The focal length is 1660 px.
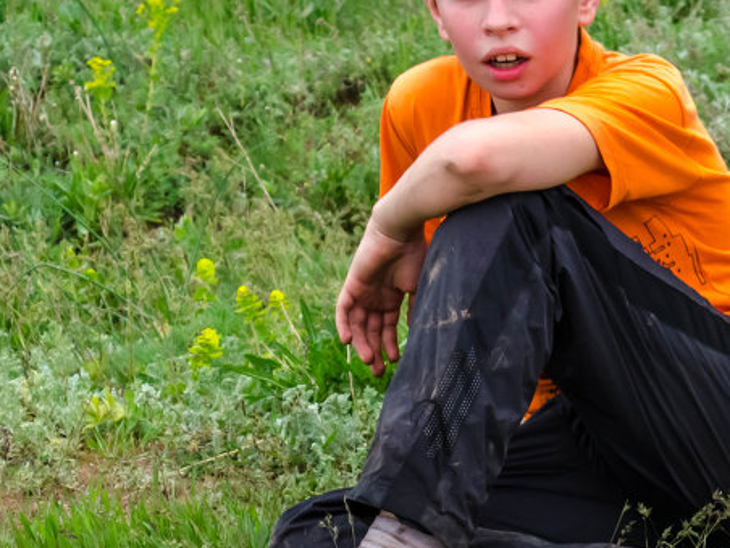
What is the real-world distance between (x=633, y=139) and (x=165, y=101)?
3.85 meters

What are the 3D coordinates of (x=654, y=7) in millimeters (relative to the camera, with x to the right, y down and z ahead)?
(1256, -1153, 7266)

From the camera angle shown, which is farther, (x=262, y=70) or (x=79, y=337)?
(x=262, y=70)

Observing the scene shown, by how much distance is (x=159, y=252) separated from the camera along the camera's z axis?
5818 millimetres

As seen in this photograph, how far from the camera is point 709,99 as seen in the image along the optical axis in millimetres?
6170

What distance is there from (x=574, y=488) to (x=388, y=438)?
0.60 meters

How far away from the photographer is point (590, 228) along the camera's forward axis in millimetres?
3115

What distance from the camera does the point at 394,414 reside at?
3052 mm

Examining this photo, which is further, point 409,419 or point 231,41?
point 231,41

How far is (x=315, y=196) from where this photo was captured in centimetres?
622

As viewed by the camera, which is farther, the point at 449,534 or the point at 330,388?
the point at 330,388

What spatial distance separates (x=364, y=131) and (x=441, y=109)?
2.90 m

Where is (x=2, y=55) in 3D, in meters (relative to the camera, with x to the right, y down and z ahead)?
(-1.53, -0.92, 7.01)

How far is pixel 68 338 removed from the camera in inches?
206

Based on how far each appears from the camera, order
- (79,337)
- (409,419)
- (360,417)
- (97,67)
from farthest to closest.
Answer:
(97,67) > (79,337) > (360,417) > (409,419)

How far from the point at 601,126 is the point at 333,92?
3812 millimetres

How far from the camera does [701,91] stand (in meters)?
6.25

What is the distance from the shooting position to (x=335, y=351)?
4.46 meters

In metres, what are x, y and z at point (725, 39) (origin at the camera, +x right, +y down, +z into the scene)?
(1.41, -0.91, 6.54)

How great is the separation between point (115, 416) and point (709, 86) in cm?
273

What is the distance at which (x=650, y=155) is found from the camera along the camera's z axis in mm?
3196

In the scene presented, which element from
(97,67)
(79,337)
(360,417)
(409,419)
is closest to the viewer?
(409,419)

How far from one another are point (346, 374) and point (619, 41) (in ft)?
9.21
